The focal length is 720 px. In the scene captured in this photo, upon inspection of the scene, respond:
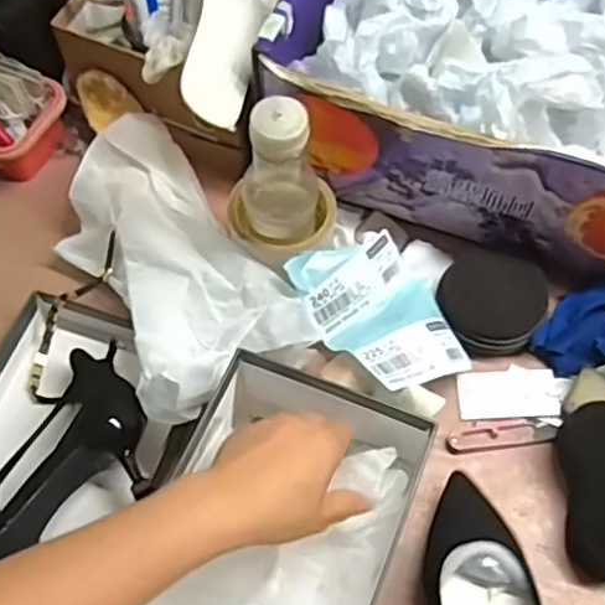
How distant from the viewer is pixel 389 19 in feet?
2.054

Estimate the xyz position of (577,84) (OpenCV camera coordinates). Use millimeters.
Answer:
(201, -155, 557)

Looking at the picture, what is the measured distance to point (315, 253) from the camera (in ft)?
1.948

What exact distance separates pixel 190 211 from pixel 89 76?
16.7 centimetres

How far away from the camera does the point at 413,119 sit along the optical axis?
0.571 meters

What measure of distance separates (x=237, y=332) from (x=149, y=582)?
24.6 cm

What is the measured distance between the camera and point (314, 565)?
495mm

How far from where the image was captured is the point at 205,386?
0.548 metres

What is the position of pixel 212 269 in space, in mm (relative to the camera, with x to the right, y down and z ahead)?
(-73, -23, 590)

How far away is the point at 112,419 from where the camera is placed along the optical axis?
0.535m

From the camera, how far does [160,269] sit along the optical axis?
0.597 metres

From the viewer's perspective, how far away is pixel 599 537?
1.747 feet

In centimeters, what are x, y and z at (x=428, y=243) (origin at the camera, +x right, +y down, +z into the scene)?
(11.2, -4.8, 66.0)

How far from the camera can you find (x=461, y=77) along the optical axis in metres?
0.604
